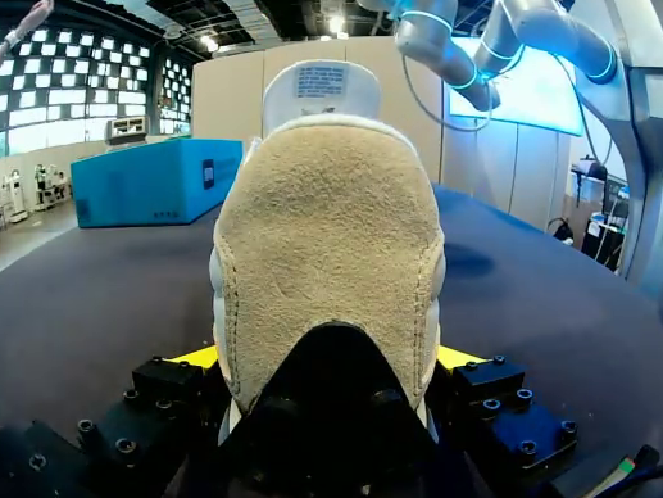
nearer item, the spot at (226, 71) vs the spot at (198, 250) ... The spot at (198, 250).
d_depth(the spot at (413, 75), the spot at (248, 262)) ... 1.736 m.
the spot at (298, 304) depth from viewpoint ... 0.066 m.
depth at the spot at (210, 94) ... 2.191 m.
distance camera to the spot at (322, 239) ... 0.065 m.
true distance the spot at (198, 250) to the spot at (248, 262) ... 0.271 m.
